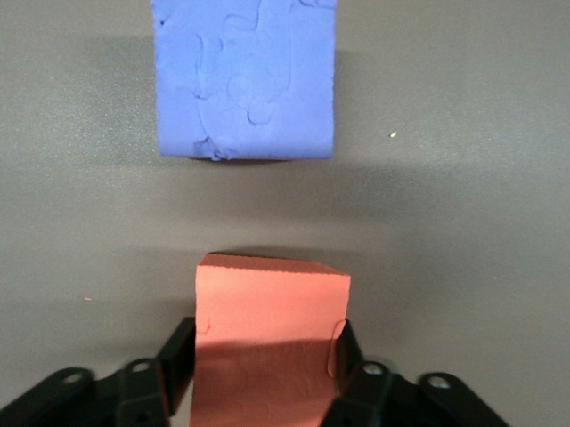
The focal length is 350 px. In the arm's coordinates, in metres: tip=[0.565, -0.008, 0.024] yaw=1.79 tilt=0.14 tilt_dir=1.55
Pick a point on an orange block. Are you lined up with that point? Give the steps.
Orange block: at (272, 315)
Where the gripper would land: (266, 347)
Gap right in the picture: about 0.002 m
Gap up in the picture: about 0.025 m
Picture right, in the arm's axes = (cos(yaw), sin(yaw)) = (cos(1.79), sin(1.79)) = (-0.217, 0.976)
Picture up, in the arm's axes = (-sin(yaw), cos(yaw)) = (-0.976, -0.217)
Move = gap right * picture right + gap up * picture up = 0.002 * (-0.217, 0.976) + 0.025 * (-0.976, -0.217) = (-0.025, -0.003) m
Goal = tip + move = (0.565, -0.008) + (-0.025, -0.003) = (0.540, -0.011) m
Distance to move = sqrt((-0.025)^2 + (-0.003)^2) = 0.025 m
Lined up (within 0.02 m)? 0.025 >= 0.02, so no
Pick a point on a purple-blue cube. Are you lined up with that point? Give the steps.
Purple-blue cube: at (246, 66)
Where the gripper would land: (266, 347)
Gap right in the picture: about -0.005 m
Gap up in the picture: about 0.119 m
Picture right, in the arm's axes = (cos(yaw), sin(yaw)) = (cos(1.79), sin(1.79)) = (-0.217, 0.976)
Picture up, in the arm's axes = (-sin(yaw), cos(yaw)) = (-0.976, -0.217)
Move = gap right * picture right + gap up * picture up = -0.005 * (-0.217, 0.976) + 0.119 * (-0.976, -0.217) = (-0.115, -0.031) m
Goal = tip + move = (0.565, -0.008) + (-0.115, -0.031) = (0.450, -0.039) m
Distance to move = sqrt((-0.115)^2 + (-0.031)^2) = 0.119 m
Lined up (within 0.02 m)? 0.119 >= 0.02, so no
